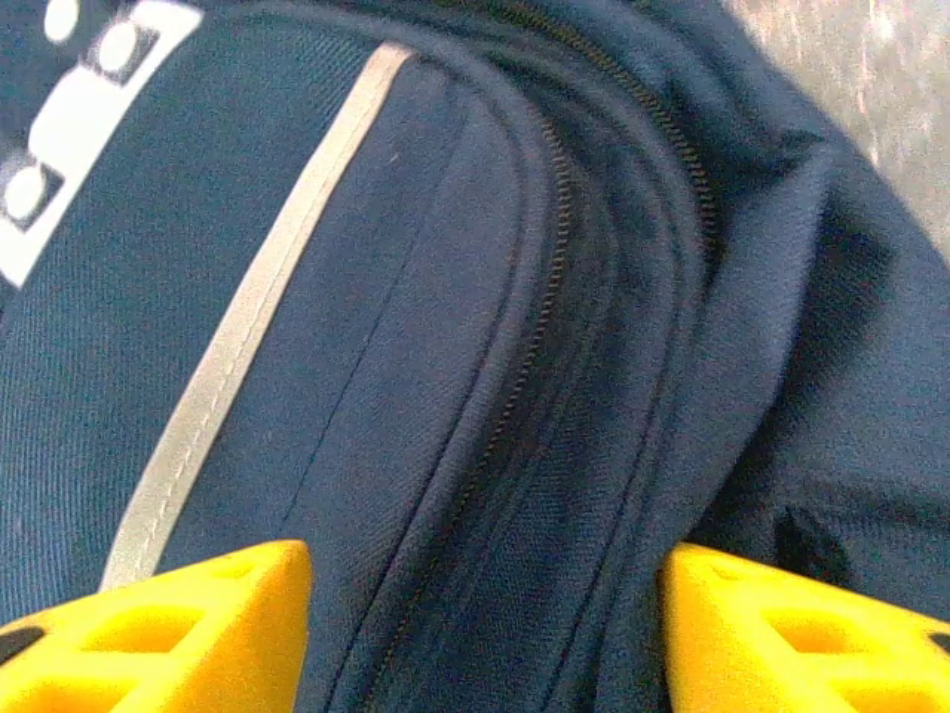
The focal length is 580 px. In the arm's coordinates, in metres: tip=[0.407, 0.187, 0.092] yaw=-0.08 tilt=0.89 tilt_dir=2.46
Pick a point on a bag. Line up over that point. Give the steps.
Bag: pixel (490, 300)
Spot straight below the gripper: (491, 566)
Gap right in the picture ≈ -0.001 m
Gap up in the picture ≈ 0.043 m
Picture right, in the arm's axes = (cos(yaw), sin(yaw)) = (cos(-0.08), sin(-0.08)) = (0.997, -0.080)
Picture up, in the arm's axes = (-sin(yaw), cos(yaw)) = (0.080, 0.997)
Move = gap right * picture right + gap up * picture up = -0.001 * (0.997, -0.080) + 0.043 * (0.080, 0.997) = (0.002, 0.043) m
Target = tip + move = (0.407, 0.187) + (0.002, 0.043) = (0.409, 0.230) m
Distance to move = sqrt(0.002^2 + 0.043^2) = 0.043 m
Lined up before the move (within 0.02 m)? 0.043 >= 0.02, so no
